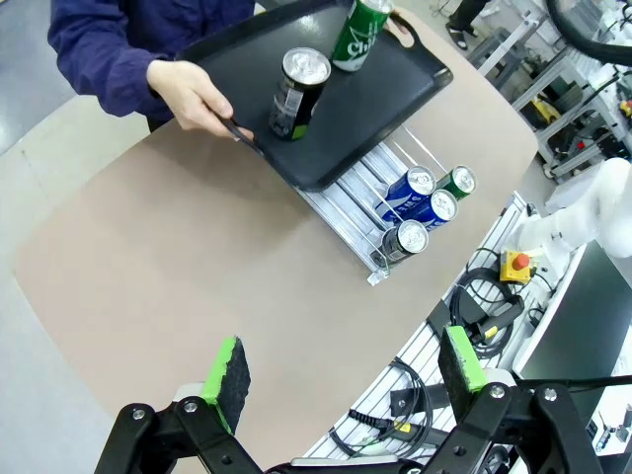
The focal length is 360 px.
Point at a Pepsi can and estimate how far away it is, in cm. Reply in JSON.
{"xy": [411, 190], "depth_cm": 53.6}
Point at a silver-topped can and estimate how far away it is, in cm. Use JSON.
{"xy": [405, 239], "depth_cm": 52.2}
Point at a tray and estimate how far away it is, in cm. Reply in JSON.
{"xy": [365, 104], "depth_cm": 55.7}
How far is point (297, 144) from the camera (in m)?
0.510
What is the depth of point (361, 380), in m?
0.574
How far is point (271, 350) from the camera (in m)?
0.552
